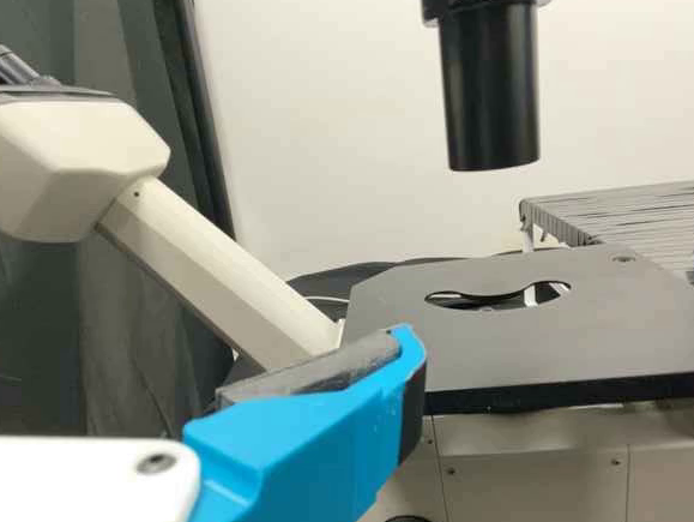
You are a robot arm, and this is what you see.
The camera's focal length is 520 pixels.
- Along the viewing direction, how far away is the spot at pixel (559, 93)?
Options: 100.6 cm | 177.6 cm
- 100.6 cm
- Along the viewing direction, how far away is the spot at pixel (381, 213)?
Options: 349.5 cm | 198.2 cm | 112.4 cm | 63.8 cm
- 112.4 cm
- Along the viewing direction, how far away is the spot at pixel (240, 163)?
Options: 114.8 cm | 59.6 cm | 221.0 cm | 425.6 cm
- 114.8 cm
- Along the viewing direction, how far away is the spot at pixel (315, 79)?
Options: 107.0 cm | 163.2 cm
- 107.0 cm
- Along the viewing direction, how far away is the spot at pixel (229, 149)?
Options: 114.2 cm | 56.9 cm
- 114.2 cm
- Along the viewing direction, how far away is the spot at pixel (652, 153)?
Options: 101.2 cm | 49.9 cm
- 101.2 cm
